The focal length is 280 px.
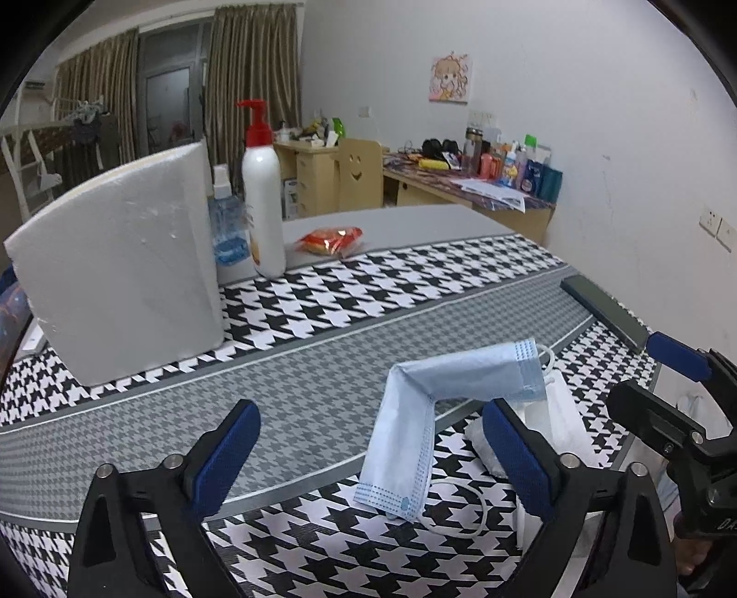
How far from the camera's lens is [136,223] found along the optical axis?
126 mm

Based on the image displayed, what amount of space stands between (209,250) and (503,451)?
28.8 centimetres

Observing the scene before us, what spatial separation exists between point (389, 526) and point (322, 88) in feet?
10.95

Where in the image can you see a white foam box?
[125,276]

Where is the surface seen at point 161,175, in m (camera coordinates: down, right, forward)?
(-0.087, -0.126, 0.119)

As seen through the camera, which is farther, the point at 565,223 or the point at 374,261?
the point at 565,223

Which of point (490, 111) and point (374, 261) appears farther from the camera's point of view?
point (490, 111)

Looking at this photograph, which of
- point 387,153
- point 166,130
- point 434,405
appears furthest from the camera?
point 166,130

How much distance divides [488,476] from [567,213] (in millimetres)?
1165

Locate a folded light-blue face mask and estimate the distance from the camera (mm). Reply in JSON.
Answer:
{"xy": [429, 405], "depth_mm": 183}

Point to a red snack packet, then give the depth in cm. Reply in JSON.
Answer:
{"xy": [332, 239], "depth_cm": 34.6}

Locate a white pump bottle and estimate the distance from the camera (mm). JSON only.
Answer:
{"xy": [263, 203], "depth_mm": 253}

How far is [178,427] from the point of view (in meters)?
0.16

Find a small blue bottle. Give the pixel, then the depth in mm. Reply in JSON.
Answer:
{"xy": [226, 230], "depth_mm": 311}

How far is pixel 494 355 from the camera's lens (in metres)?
0.14

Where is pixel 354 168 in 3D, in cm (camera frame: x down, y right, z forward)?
(-64.3, -6.7, 107.6)

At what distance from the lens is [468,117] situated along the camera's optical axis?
3.649 ft

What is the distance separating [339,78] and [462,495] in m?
2.94

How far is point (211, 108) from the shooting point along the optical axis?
88.12 inches

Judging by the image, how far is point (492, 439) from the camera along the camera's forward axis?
3.90 inches

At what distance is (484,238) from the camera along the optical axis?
1.491 feet

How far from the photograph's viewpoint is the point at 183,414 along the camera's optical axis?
0.548ft
